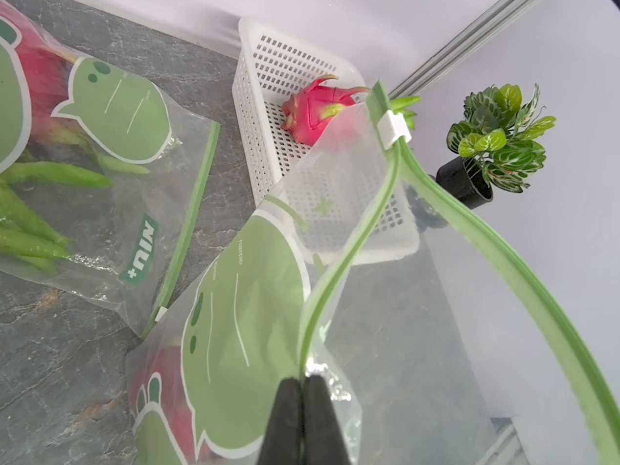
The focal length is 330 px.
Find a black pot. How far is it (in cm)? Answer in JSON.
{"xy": [467, 185], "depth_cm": 55.5}
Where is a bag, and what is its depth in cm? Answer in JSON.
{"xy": [0, 151], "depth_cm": 24.6}
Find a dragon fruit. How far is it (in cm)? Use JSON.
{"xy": [310, 108], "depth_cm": 52.8}
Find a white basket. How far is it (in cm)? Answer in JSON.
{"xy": [281, 63], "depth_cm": 54.9}
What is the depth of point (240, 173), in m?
0.491
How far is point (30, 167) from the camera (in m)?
0.259
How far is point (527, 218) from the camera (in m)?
0.646
